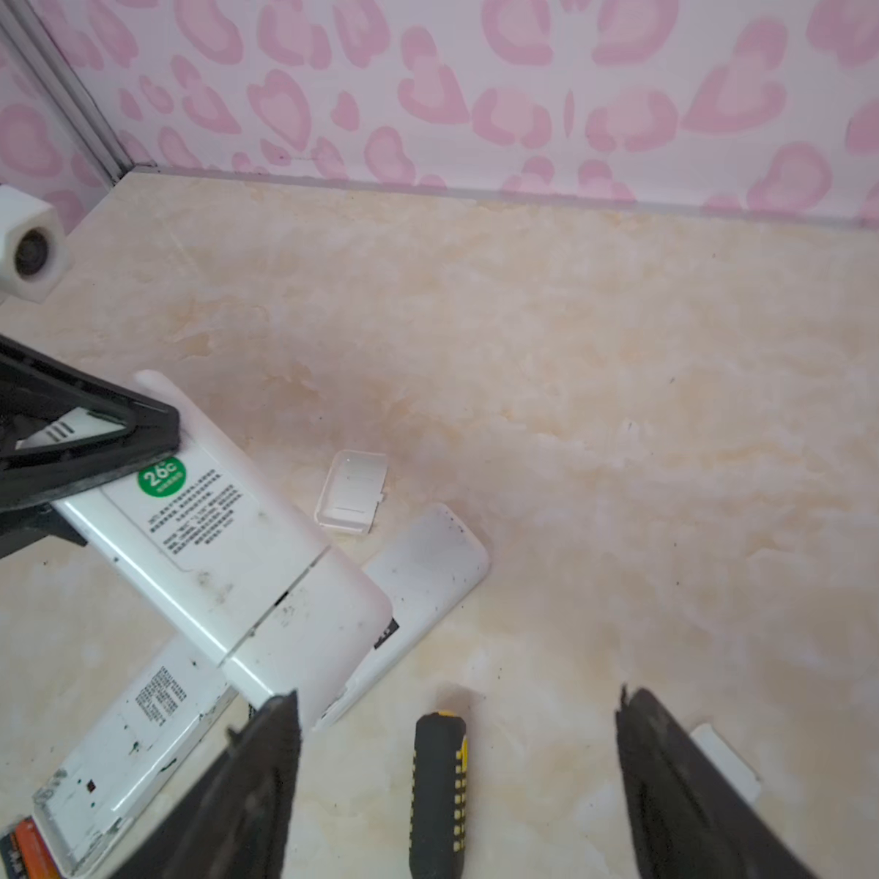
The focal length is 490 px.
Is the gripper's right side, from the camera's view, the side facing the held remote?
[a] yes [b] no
[b] no
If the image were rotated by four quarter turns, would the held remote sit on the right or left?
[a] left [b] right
[a] left
